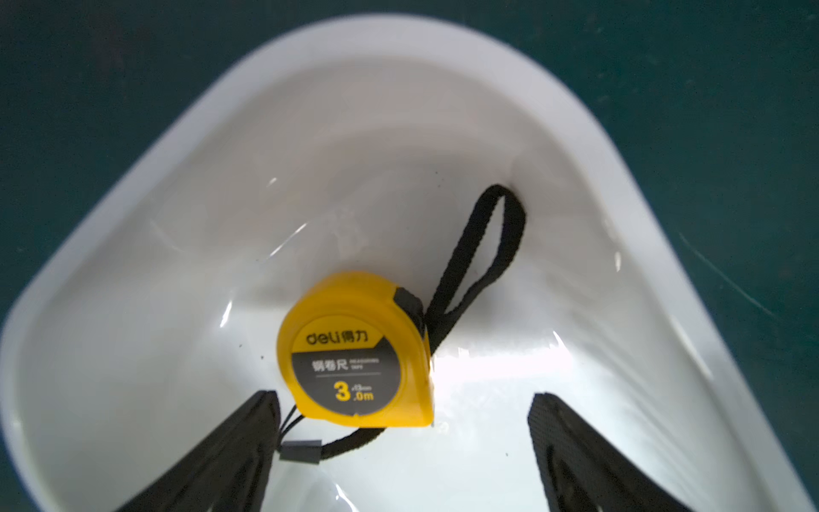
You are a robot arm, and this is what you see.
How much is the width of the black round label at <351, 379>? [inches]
Probably around 1.0 inches.
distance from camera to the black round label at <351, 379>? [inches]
It's roughly 4.0 inches from the lens.
